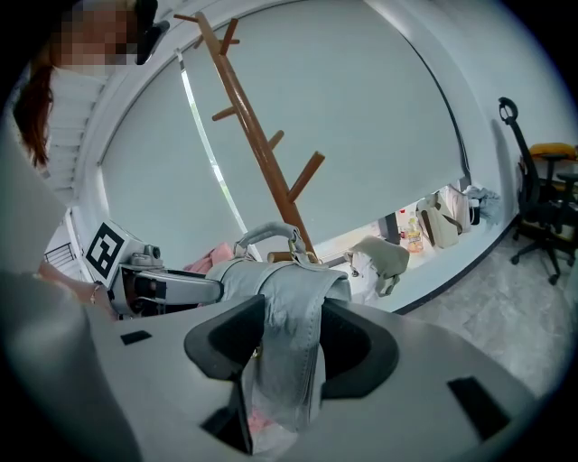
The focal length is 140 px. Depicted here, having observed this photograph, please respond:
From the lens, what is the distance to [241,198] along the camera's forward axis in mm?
710

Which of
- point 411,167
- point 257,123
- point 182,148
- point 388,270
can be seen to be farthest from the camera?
point 182,148

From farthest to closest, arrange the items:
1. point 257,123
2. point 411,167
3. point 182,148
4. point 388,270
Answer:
point 182,148
point 411,167
point 388,270
point 257,123

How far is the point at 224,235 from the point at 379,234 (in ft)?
3.36

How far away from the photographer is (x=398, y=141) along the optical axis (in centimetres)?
55.9

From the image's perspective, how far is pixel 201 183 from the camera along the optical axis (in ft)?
2.33

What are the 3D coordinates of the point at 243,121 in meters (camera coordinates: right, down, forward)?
(-0.086, -0.197, 0.202)

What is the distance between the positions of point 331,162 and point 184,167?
880 millimetres

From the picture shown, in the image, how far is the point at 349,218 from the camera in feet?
2.28

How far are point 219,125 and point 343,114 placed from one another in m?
0.68

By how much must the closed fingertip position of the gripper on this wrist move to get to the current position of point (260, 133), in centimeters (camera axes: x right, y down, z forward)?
(-4.6, -22.4, 10.2)

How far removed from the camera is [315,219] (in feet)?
2.33

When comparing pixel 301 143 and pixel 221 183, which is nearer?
pixel 301 143

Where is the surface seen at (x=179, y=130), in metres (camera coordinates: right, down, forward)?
(-0.729, -0.652, 0.622)

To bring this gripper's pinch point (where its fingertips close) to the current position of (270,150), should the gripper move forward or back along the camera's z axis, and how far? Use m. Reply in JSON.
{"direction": "forward", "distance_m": 0.112}

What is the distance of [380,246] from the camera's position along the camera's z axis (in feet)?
1.91

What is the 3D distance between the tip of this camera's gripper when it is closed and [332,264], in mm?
834

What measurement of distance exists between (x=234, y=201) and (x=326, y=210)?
1.652 ft

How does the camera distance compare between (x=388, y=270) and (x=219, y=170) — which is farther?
(x=219, y=170)

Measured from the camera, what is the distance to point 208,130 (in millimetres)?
619

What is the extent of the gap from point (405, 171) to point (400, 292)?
661 millimetres

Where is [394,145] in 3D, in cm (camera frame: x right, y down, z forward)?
(56.6, -46.1, 56.9)

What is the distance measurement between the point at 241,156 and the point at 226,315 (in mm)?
764

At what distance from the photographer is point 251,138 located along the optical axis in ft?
0.69

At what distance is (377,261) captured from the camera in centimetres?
54.4

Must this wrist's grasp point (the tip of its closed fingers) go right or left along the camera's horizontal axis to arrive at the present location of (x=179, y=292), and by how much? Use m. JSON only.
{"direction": "left", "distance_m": 0.108}

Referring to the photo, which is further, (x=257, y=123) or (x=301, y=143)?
(x=301, y=143)
